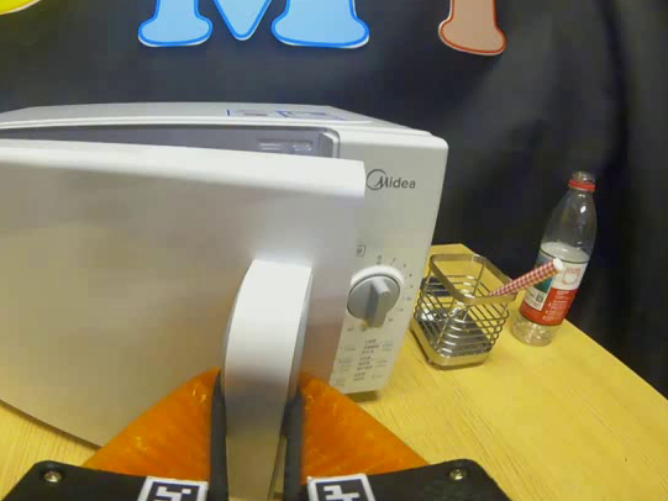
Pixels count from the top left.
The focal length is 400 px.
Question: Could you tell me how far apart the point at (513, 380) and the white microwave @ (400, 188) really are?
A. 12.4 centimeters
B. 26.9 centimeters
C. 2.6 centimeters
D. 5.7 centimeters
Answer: B.

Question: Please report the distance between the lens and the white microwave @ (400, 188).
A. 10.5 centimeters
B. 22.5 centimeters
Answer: B.

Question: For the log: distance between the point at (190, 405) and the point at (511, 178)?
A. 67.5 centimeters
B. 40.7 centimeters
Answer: A.

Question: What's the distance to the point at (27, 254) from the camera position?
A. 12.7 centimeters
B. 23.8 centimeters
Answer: A.

